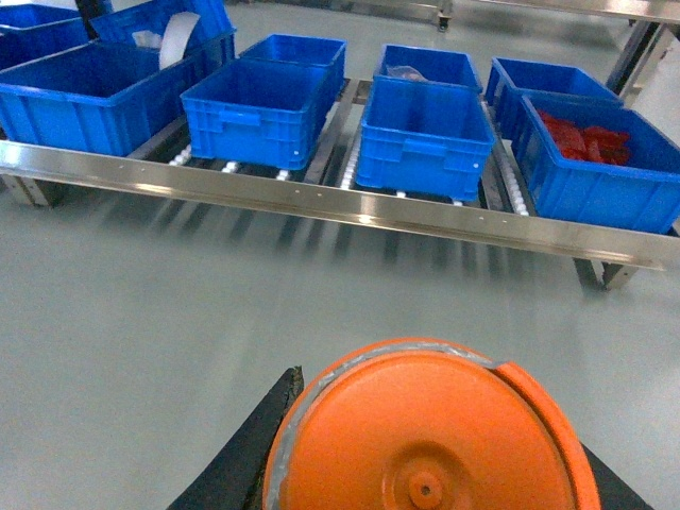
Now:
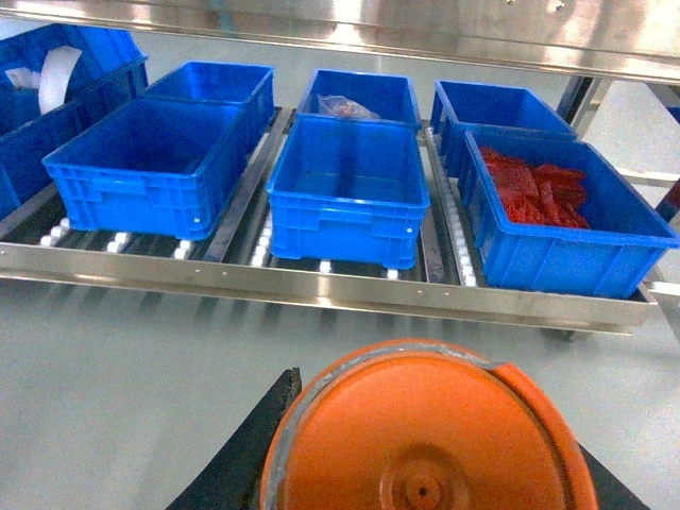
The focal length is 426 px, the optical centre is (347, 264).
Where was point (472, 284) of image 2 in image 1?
[526, 215]
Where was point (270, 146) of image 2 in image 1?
[345, 106]
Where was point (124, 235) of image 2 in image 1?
[234, 164]
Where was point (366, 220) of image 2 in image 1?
[441, 153]
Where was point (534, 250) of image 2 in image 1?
[583, 184]
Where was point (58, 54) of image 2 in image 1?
[181, 18]
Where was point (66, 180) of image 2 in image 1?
[196, 112]
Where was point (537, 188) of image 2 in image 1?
[585, 146]
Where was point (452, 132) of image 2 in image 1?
[508, 98]
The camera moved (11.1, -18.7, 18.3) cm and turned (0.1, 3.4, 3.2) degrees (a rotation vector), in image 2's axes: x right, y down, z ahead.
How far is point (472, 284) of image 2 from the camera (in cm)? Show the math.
In image 1: (526, 215)
Lens distortion: small
Without the rotation = (526, 215) rotated by (-0.1, -3.4, -3.2) degrees = (494, 208)
Shift in y = 208 - 284 = -76 px
Pixels from centre = 208 - 264 = -56 px
Depth = (focal length * move down - pixels from centre * move ahead) / shift = (426 * (-18.7) - (-56) * 18.3) / (-76) = (-7966.2 - (-1024.8)) / (-76) = -6941.4 / (-76) = 91.3 cm
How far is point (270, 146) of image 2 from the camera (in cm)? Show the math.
In image 1: (345, 106)
Lens distortion: small
Without the rotation = (345, 106) rotated by (-0.1, -3.4, -3.2) degrees = (311, 107)
Shift in x = 311 - 270 = 41 px
Pixels from centre = 311 - 347 = -36 px
Depth = (focal length * move right - pixels from centre * move ahead) / shift = (426 * 11.1 - (-36) * 18.3) / 41 = (4728.6 - (-658.8)) / 41 = 5387.4 / 41 = 131.4 cm
